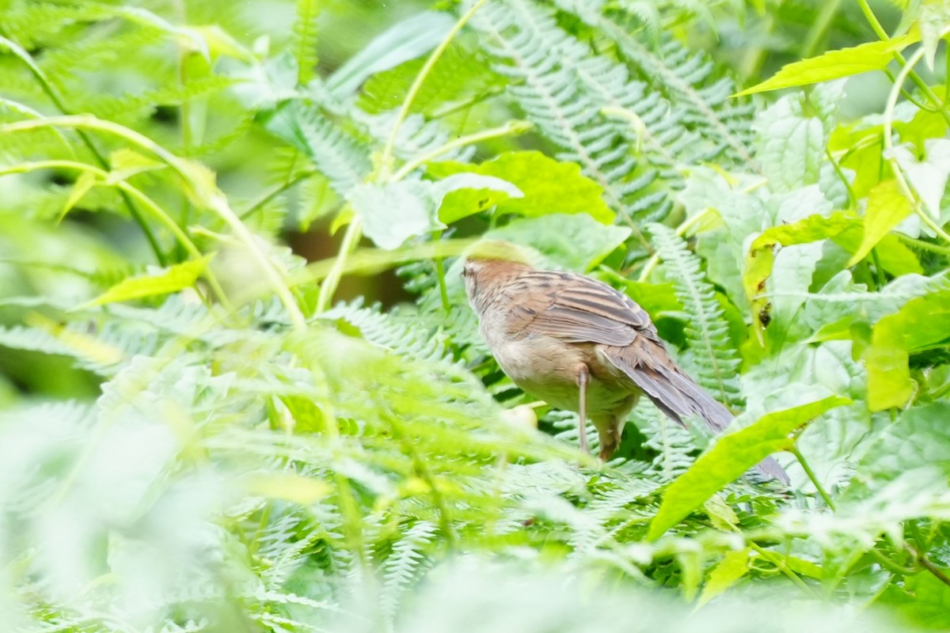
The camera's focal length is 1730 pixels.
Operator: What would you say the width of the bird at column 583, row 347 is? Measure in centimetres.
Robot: 6.0 cm
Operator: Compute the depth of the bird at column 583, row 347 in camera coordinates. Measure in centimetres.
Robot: 81.7 cm
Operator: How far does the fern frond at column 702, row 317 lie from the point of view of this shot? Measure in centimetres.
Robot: 65.5 cm
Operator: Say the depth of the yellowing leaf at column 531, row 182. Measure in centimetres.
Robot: 72.8 cm
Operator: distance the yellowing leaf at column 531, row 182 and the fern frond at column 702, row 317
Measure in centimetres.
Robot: 11.2 cm
